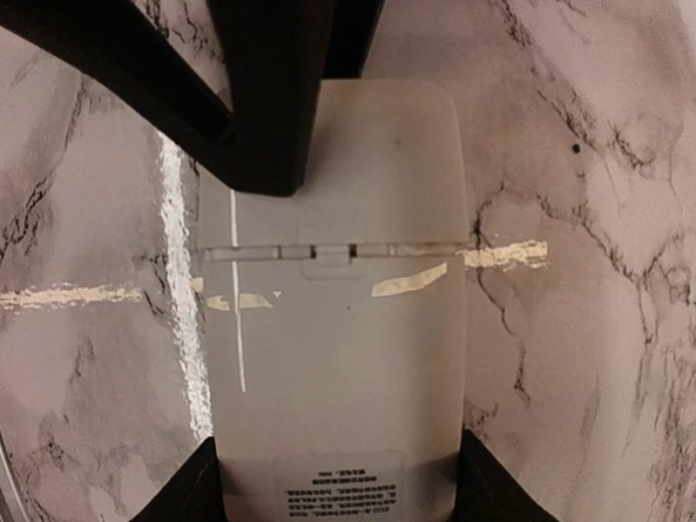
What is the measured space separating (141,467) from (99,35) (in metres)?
0.106

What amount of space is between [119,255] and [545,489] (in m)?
0.141

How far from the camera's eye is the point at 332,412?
79 millimetres

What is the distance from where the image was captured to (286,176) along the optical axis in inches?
2.63

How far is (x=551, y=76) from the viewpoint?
99 millimetres

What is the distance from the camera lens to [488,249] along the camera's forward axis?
9.9 cm

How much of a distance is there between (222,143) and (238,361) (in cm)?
4.3

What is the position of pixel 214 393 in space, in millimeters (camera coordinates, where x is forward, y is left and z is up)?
(78, 28, -28)

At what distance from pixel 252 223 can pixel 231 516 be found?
67 millimetres

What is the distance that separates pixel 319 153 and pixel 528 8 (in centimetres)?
8.5

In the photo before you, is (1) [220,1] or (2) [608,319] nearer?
(1) [220,1]

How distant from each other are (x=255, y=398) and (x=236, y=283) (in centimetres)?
2.4

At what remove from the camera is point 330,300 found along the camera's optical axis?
0.078 metres

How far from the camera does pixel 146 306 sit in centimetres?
9.3

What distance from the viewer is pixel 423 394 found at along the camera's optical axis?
8.0cm

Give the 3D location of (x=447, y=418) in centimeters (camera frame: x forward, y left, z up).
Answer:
(8.1, -2.2, -3.4)

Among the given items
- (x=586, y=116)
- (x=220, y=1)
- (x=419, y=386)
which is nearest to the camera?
(x=220, y=1)

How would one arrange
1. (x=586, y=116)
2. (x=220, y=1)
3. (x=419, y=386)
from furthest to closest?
(x=586, y=116) > (x=419, y=386) > (x=220, y=1)

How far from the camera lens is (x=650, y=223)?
0.102 meters

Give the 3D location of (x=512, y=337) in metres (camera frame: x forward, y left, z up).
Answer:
(0.100, -0.043, -0.020)

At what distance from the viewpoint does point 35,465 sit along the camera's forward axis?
0.091 meters
